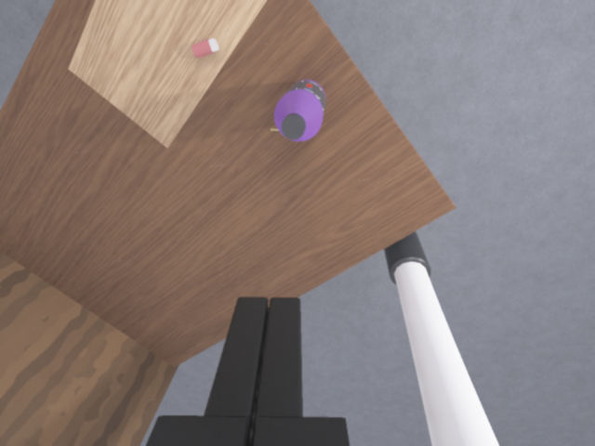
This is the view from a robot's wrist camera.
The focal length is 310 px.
Input: checking depth order, the spot at x=33, y=35 or the spot at x=346, y=86 nearer the camera?
Output: The spot at x=346, y=86, it seems.
Input: checking depth order, the plug @ x=204, y=47 or the bottle @ x=300, y=108 nearer the camera?
Output: The bottle, it seems.
Input: checking depth order, the spot at x=547, y=390 or the spot at x=277, y=279 nearer the camera?
Output: The spot at x=277, y=279, it seems.
Input: checking depth order, the spot at x=525, y=422 or the spot at x=61, y=63 nearer the camera?
Output: The spot at x=61, y=63, it seems.
Input: What's the 3D distance the plug @ x=204, y=47 to the bottle @ x=300, y=108?
Output: About 23.2 centimetres.
Input: From the camera, how far is the spot at x=589, y=212?
Output: Approximately 127.4 centimetres.
Input: In three-dimensional space, how far apart are the spot at x=61, y=63 and the spot at x=589, y=212?
Output: About 181.3 centimetres.
Input: Distance between the spot at x=525, y=422 and the spot at x=346, y=86 please
Output: My estimate is 266.8 centimetres.
